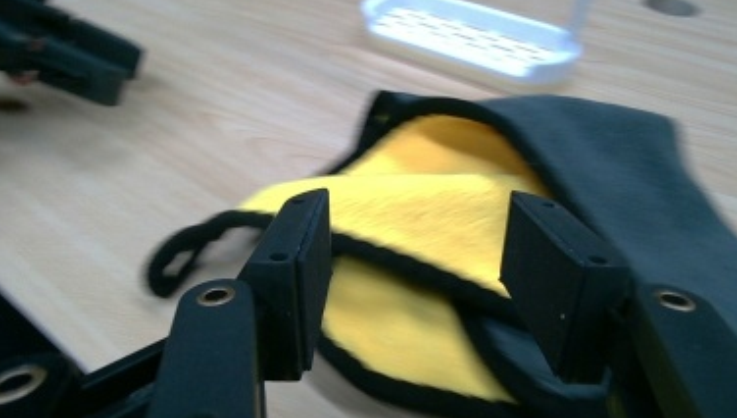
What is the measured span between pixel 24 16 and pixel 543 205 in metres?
0.306

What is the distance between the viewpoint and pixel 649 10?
39.0 cm

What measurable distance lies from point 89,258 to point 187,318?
0.175 meters

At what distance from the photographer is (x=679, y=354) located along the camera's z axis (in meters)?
0.053

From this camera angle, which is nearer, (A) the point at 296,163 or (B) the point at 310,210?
(B) the point at 310,210

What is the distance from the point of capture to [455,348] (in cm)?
16.2

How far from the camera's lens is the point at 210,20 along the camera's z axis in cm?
37.9

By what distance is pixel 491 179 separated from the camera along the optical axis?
198 mm

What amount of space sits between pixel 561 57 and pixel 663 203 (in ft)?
0.397

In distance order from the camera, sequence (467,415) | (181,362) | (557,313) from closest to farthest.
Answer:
1. (181,362)
2. (557,313)
3. (467,415)

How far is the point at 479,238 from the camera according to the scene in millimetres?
186

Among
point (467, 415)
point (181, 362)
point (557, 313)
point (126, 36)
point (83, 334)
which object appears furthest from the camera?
point (126, 36)

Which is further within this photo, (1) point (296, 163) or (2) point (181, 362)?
(1) point (296, 163)

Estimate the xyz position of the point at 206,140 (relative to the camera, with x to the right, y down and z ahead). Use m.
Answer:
(-0.098, -0.042, 0.263)

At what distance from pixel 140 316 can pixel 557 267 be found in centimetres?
17.1

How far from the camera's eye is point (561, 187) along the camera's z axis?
19.1 centimetres

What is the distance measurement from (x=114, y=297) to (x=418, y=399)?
0.137 meters

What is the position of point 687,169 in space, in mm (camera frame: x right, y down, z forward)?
(179, -22, 232)

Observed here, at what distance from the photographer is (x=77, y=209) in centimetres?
22.5

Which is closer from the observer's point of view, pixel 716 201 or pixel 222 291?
pixel 222 291

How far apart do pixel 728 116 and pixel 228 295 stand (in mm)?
341

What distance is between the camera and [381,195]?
19.1 centimetres

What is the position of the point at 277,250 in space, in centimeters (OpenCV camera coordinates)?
(-1.6, 0.7, 7.5)
